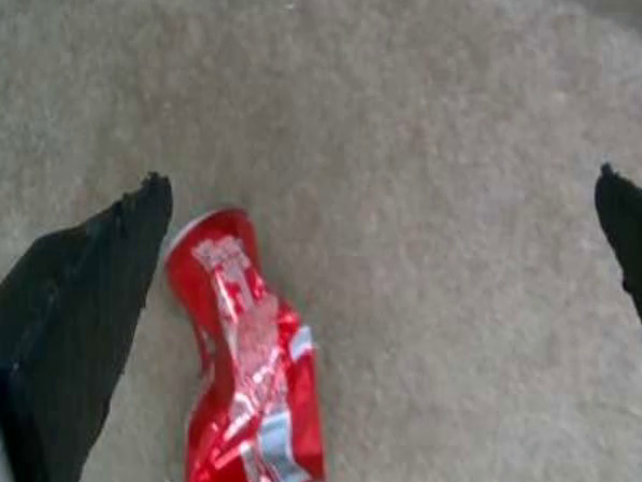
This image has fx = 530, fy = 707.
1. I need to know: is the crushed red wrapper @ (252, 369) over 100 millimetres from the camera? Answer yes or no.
Yes.
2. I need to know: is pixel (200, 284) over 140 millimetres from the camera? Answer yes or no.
Yes.
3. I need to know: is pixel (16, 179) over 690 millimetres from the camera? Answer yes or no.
No.
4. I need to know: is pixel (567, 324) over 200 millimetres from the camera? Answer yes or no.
Yes.
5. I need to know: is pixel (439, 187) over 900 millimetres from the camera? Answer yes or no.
No.
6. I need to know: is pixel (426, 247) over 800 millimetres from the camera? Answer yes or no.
No.
